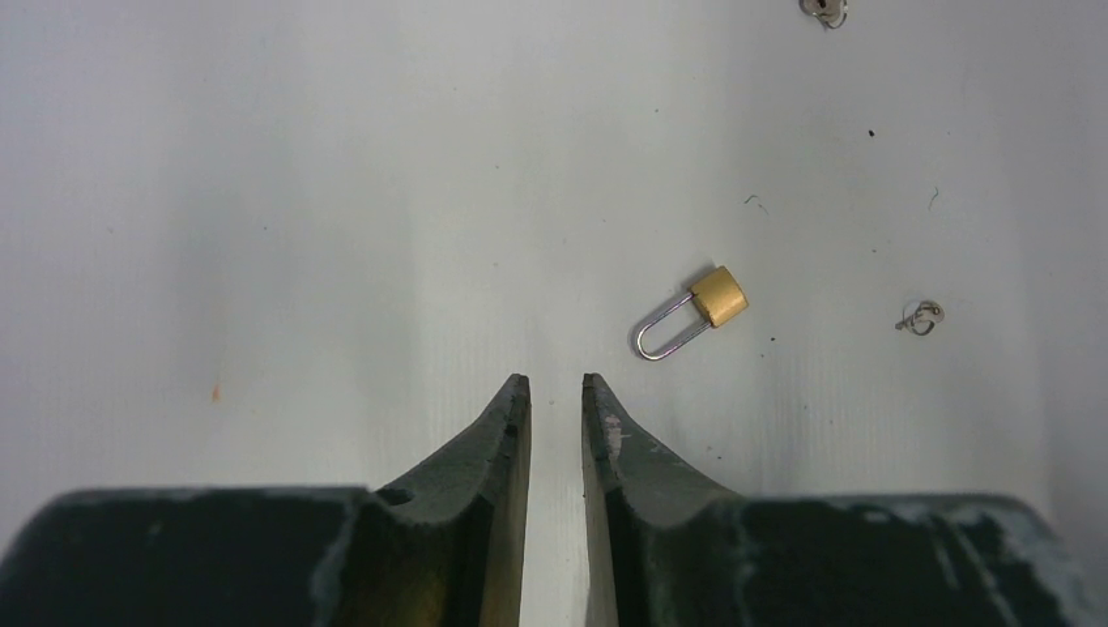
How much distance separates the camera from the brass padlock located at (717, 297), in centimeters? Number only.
33.8

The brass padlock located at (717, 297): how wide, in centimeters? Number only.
2.6

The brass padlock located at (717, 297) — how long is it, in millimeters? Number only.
72

